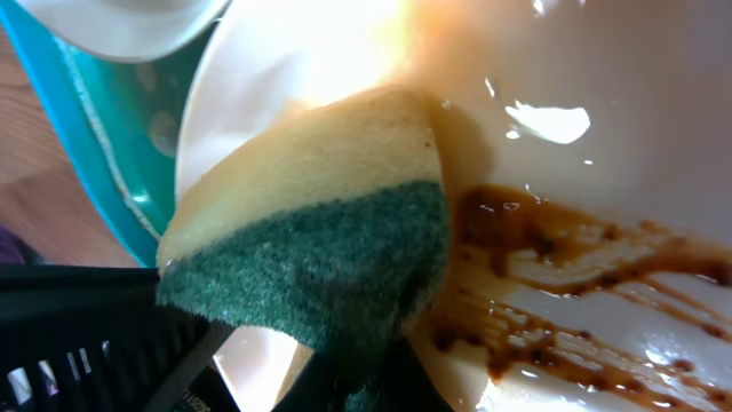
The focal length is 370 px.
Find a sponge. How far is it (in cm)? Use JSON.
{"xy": [332, 229], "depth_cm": 6.9}
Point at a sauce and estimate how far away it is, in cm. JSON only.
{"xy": [522, 228], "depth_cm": 7.6}
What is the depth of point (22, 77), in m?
0.199
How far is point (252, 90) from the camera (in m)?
0.080
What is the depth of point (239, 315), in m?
0.075
